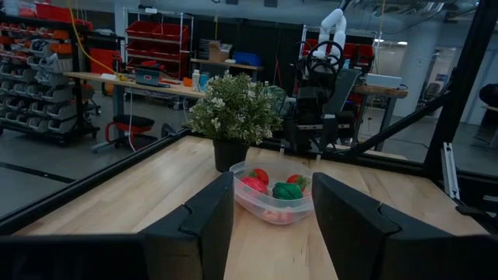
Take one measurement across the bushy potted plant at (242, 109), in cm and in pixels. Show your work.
Physical span ~ 16.6 cm
Edges: (204, 133), (270, 92)
Span in pixels = sqrt((270 - 204)**2 + (133 - 92)**2) = 78 px
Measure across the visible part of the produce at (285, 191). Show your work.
Physical span ~ 5.0 cm
Edges: (272, 191), (301, 191)
Span in pixels = 301 - 272 = 29 px
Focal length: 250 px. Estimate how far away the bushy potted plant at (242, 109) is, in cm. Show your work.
Distance from the camera = focal length * physical span / span in pixels = 250 * 16.6 / 78 = 53.2 cm
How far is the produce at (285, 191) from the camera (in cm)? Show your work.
Distance from the camera = focal length * physical span / span in pixels = 250 * 5.0 / 29 = 43.1 cm
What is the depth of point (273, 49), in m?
4.493
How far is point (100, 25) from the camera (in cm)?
466.0
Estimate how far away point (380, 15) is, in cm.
435.7
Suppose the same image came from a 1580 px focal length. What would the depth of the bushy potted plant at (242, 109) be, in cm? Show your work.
Distance from the camera = focal length * physical span / span in pixels = 1580 * 16.6 / 78 = 336.3 cm
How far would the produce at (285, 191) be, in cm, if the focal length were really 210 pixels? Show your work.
Distance from the camera = focal length * physical span / span in pixels = 210 * 5.0 / 29 = 36.2 cm
